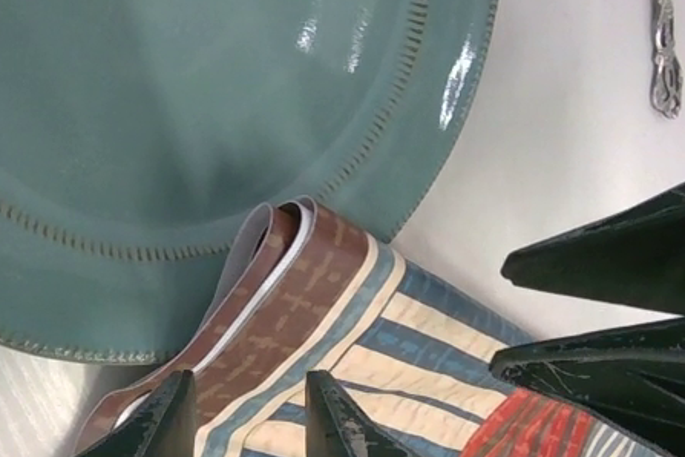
**Horizontal alignment with the teal plate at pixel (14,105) requires moving which way, left or right?**
Left

**Robot, is the silver fork under 130 mm from your finger tips? Reply YES or NO.**
NO

**how far do I still have to push forward to be even with the teal plate
(in mm)**
About 52 mm

